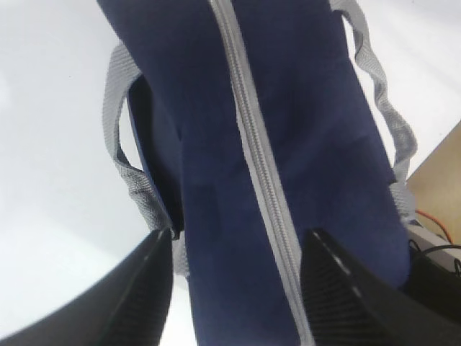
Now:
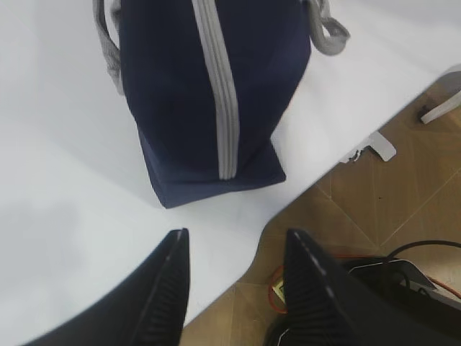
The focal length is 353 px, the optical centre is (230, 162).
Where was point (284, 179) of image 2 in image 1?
hidden
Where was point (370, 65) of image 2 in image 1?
[402, 95]
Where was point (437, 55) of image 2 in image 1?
out of view
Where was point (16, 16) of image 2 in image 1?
out of view
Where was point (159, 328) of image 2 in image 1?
on the gripper
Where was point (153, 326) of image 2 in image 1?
on the gripper
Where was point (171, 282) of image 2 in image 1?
on the gripper
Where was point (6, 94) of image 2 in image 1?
out of view
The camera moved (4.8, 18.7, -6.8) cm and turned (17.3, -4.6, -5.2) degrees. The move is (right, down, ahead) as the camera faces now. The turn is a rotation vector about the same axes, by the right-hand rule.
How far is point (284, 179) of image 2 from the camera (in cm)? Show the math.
In image 1: hidden, so can't triangulate
Depth by eye ~ 37.8 cm
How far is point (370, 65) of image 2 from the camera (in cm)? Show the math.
In image 1: (402, 95)
Lens distortion: small
Without the rotation = (402, 95) rotated by (-17.3, 4.6, 5.2) degrees = (438, 220)
Disparity in y = 220 - 65 = 155 px
Pixels from centre = 220 - 162 = 58 px
Depth = (focal length * move down - pixels from centre * move ahead) / disparity = (353 * 18.7 - 58 * (-6.8)) / 155 = (6601.1 - (-394.4)) / 155 = 6995.5 / 155 = 45.1 cm
